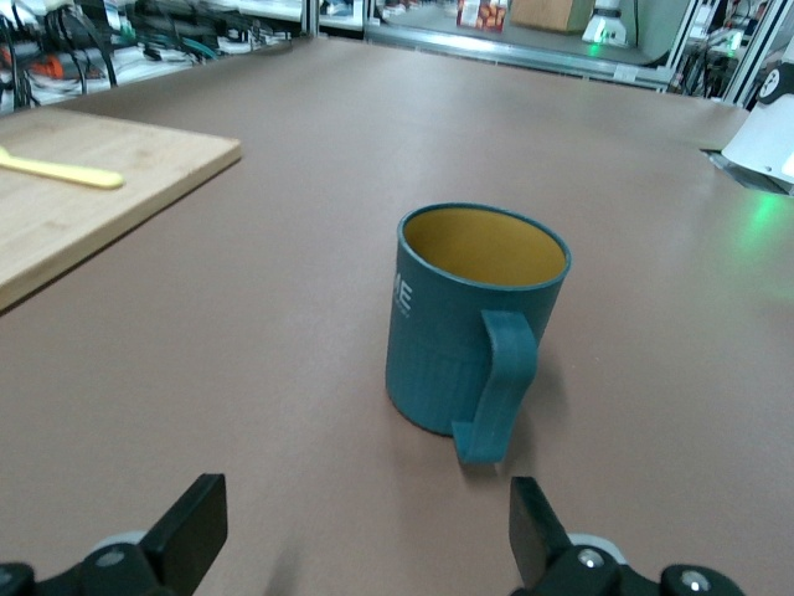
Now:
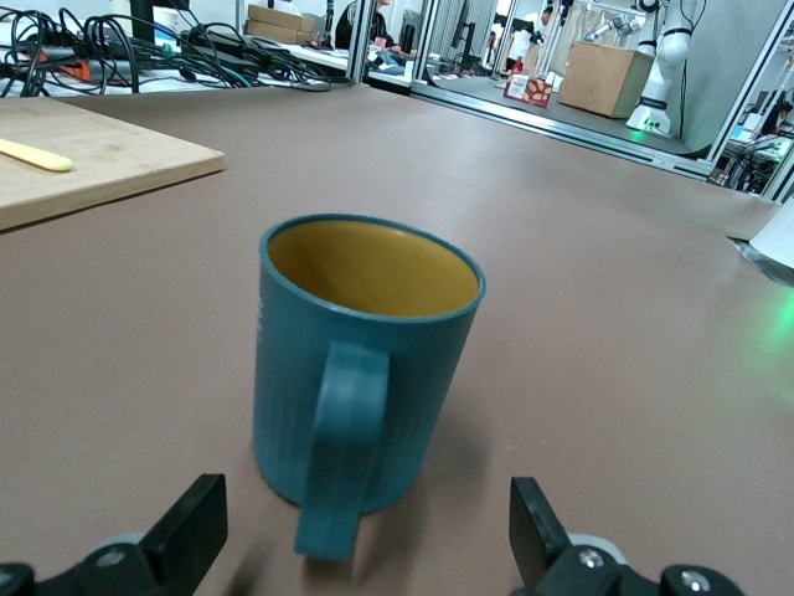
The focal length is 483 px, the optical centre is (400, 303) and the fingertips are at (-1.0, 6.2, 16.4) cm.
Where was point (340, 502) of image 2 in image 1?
[503, 418]
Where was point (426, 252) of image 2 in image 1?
[519, 229]
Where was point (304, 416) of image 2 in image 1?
[454, 367]
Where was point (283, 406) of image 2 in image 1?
[436, 363]
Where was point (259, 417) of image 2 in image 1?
[407, 375]
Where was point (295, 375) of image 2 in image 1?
[447, 338]
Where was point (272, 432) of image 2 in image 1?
[423, 383]
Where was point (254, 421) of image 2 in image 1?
[393, 378]
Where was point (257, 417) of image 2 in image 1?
[403, 376]
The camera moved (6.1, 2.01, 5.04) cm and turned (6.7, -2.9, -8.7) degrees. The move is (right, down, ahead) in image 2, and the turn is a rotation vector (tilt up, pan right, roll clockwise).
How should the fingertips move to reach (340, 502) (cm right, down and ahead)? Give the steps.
Match in image 1: (503, 418)
Lens distortion: small
Corrected for the turn = (503, 418) rotated by (-6.7, 2.9, 8.7) degrees = (509, 498)
Disparity in x = 509 - 340 = 169 px
Pixels from centre = 509 - 400 = 109 px
Depth = (focal length * move right - pixels from centre * move ahead) / disparity = (483 * 6.1 - 109 * 5.04) / 169 = (2946.3 - 549.36) / 169 = 2396.94 / 169 = 14.2 cm
Right of the camera = (x - centre x) * depth / focal length = (340 - 400) * 14.2 / 483 = -1.8 cm
Down from the camera = (y - centre y) * depth / focal length = (502 - 303) * 14.2 / 483 = 5.9 cm
From the fingertips = (right, down, depth) - fingertips = (-1.8, 5.9, 14.2) - (-1.0, 6.2, 16.4) = (-0.8, -0.3, -2.2) cm
Between the fingers? yes
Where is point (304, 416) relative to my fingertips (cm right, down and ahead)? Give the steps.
Match in image 1: (454, 367)
Lens distortion: small
Corrected for the turn = (454, 367) rotated by (-6.7, 2.9, 8.7) degrees = (465, 436)
Disparity in x = 465 - 304 = 161 px
Pixels from centre = 465 - 400 = 65 px
Depth = (focal length * move right - pixels from centre * move ahead) / disparity = (483 * 6.1 - 65 * 5.04) / 161 = (2946.3 - 327.6) / 161 = 2618.7 / 161 = 16.3 cm
Right of the camera = (x - centre x) * depth / focal length = (304 - 400) * 16.3 / 483 = -3.2 cm
Down from the camera = (y - centre y) * depth / focal length = (416 - 303) * 16.3 / 483 = 3.8 cm
From the fingertips = (right, down, depth) - fingertips = (-3.2, 3.8, 16.3) - (-1.0, 6.2, 16.4) = (-2.2, -2.4, -0.1) cm
Between the fingers? no
